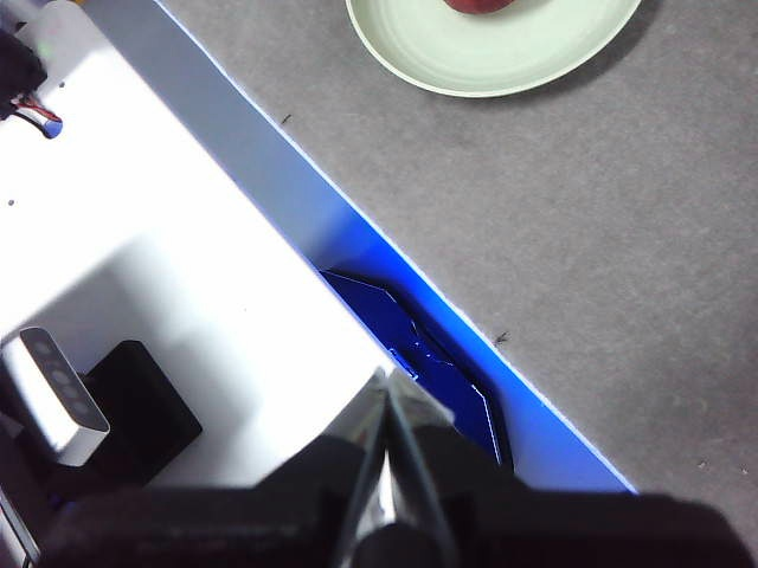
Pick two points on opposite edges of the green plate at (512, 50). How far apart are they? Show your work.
Physical size ≈ 15.0 cm
Edge pixels: (367, 48), (602, 48)
Apparent size = 602 − 367 = 235 px
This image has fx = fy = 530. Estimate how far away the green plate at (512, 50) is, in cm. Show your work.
Depth = focal length × physical size ÷ apparent size = 530 × 15.0 ÷ 235 = 33.8 cm
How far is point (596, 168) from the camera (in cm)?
33.1
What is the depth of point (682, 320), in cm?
30.5
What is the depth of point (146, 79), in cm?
43.2
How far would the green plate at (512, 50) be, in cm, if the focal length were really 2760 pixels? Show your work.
Depth = focal length × physical size ÷ apparent size = 2760 × 15.0 ÷ 235 = 176.2 cm
